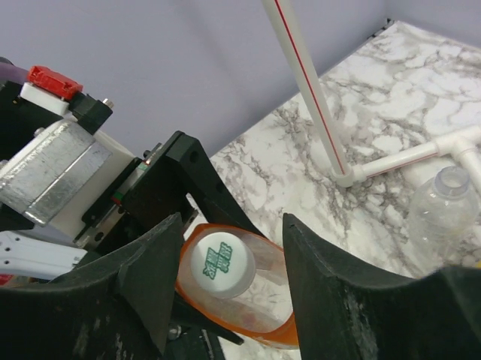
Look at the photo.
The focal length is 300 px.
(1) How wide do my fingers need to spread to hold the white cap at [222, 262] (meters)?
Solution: 0.03 m
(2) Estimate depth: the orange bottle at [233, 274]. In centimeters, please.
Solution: 15 cm
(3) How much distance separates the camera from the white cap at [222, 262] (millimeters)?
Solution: 148 mm
